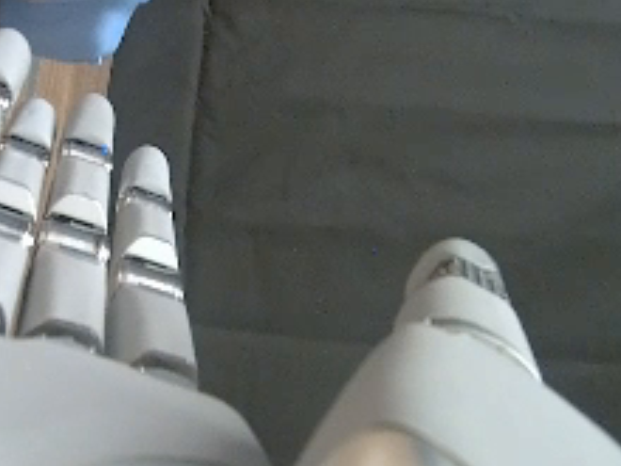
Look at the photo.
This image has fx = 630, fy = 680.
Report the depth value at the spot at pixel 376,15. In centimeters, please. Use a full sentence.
The camera sees the spot at pixel 376,15 at a depth of 71.7 cm.
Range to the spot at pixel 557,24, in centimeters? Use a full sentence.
The range from the camera to the spot at pixel 557,24 is 74.7 cm.
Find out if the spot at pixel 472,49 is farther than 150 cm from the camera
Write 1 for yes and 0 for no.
0
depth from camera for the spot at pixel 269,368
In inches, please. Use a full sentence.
The spot at pixel 269,368 sits 27.9 in from the camera.
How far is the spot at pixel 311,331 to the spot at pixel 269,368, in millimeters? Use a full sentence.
Measured point to point, the spot at pixel 311,331 and the spot at pixel 269,368 are 59 mm apart.
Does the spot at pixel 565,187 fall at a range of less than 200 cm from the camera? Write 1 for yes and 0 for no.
1
